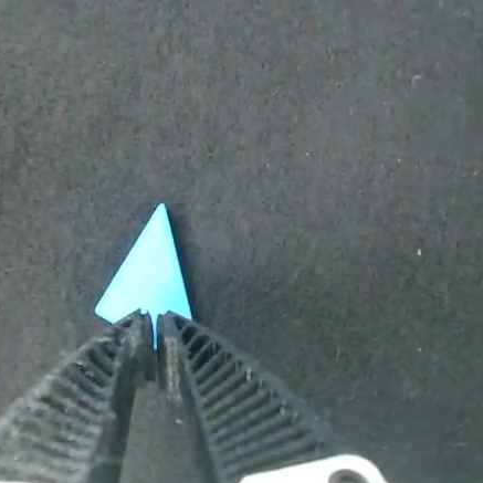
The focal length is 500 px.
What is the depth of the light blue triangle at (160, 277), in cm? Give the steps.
True size ≈ 2.0 cm
Edges: (126, 257), (187, 294)
Apparent size = √((187 - 126)² + (294 - 257)²) = 71 px
Depth = focal length × true size / apparent size = 500 × 2.0 / 71 = 14.1 cm
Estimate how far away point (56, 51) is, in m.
0.142
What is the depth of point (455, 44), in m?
0.150
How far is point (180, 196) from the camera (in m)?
0.145
